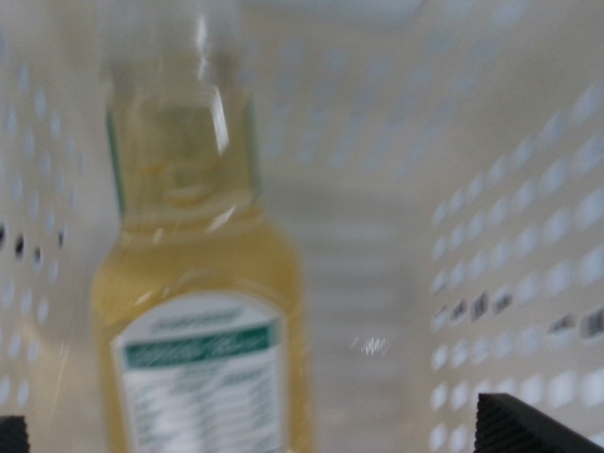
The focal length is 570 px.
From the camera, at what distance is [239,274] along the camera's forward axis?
7.21 inches

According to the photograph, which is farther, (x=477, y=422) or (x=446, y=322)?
(x=446, y=322)

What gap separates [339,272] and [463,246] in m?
0.056

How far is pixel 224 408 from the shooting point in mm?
177

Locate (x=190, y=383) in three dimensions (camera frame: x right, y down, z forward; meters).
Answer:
(-0.034, 0.048, 0.175)

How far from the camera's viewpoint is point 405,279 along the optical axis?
25.8 cm

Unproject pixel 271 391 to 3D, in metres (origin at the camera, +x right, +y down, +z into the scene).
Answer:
(-0.010, 0.054, 0.184)

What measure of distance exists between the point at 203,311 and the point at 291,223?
9.0 cm

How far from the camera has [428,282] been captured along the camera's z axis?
257 mm

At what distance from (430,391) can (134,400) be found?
132mm

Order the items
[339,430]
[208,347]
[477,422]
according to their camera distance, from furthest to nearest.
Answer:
1. [339,430]
2. [208,347]
3. [477,422]

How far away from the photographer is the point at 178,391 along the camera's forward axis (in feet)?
0.572

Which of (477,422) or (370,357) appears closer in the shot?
(477,422)

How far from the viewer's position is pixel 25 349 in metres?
0.224

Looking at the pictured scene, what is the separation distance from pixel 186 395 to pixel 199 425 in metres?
0.010

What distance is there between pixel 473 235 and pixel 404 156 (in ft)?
0.153

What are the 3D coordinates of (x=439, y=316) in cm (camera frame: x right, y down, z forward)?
(6.0, 4.0, 25.2)

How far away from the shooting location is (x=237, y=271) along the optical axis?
184mm

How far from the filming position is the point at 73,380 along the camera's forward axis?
236mm

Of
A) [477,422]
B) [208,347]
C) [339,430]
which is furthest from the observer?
[339,430]

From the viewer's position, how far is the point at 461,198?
256 mm

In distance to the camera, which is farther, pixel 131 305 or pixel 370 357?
pixel 370 357
